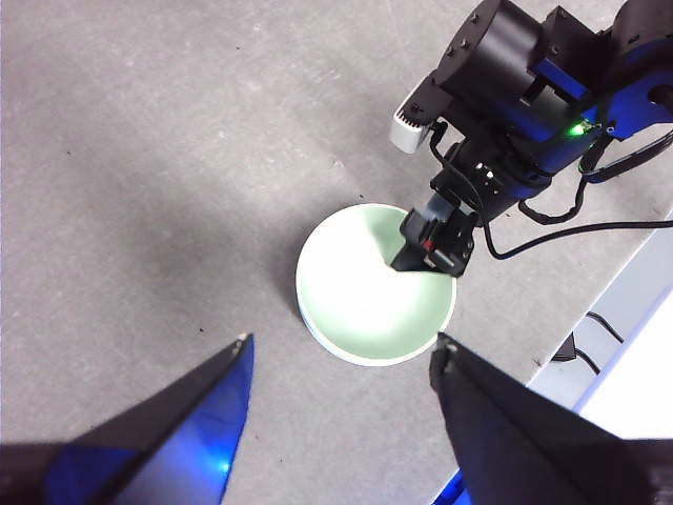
What's the distance to the surface at (x=1, y=311) from the camera position (centimetres)?
Answer: 43.8 cm
Which one is more distant from the lens: the surface at (x=402, y=334) or the surface at (x=99, y=465)?
Answer: the surface at (x=402, y=334)
Determine whether the surface at (x=5, y=67) is located at a distance greater than 30 cm from the camera. True or false?
Answer: true
Taking depth into account, what's the distance between the surface at (x=383, y=382) and the surface at (x=182, y=367) (centimetres)?
Answer: 18.6 cm
